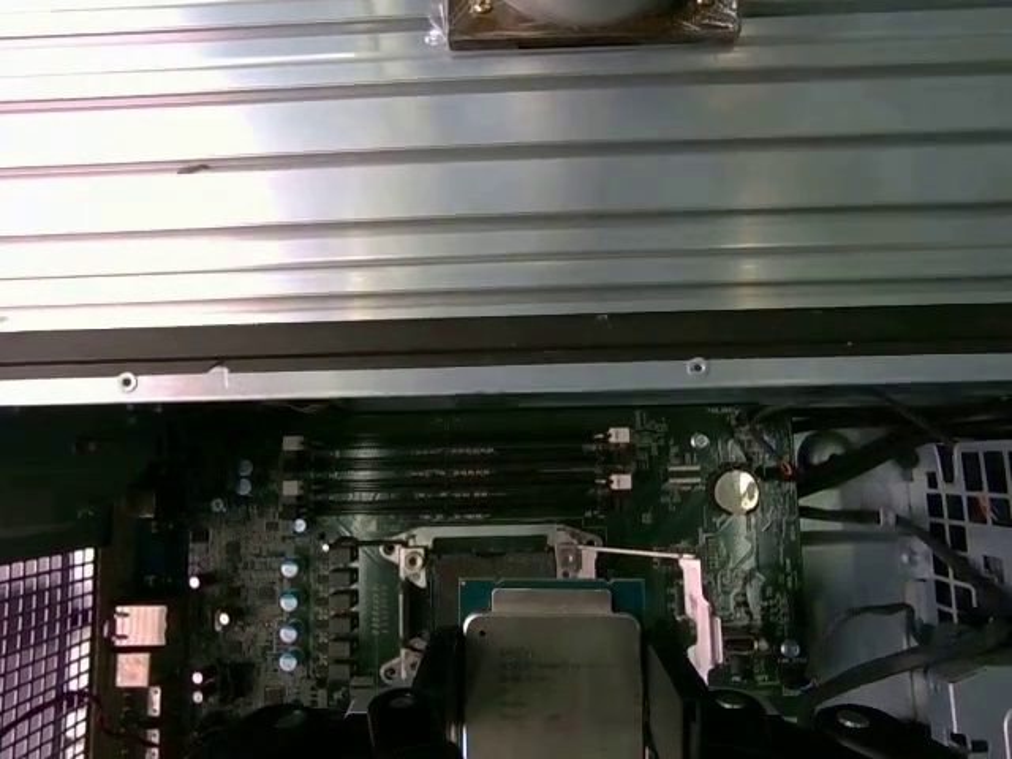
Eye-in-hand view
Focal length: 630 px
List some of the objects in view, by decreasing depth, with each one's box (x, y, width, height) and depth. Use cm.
1. black cable: [799, 504, 82, 23]; 29.9 cm
2. black cable: [797, 419, 215, 78]; 29.7 cm
3. green computer motherboard: [187, 406, 618, 307]; 29.0 cm
4. black cable: [810, 602, 117, 65]; 29.0 cm
5. black cable: [791, 398, 221, 40]; 28.2 cm
6. black cable: [732, 424, 63, 57]; 27.4 cm
7. black cable: [863, 389, 92, 57]; 26.8 cm
8. black cable: [895, 515, 117, 105]; 24.9 cm
9. black cable: [0, 691, 158, 57]; 24.6 cm
10. black cable: [797, 620, 215, 106]; 21.0 cm

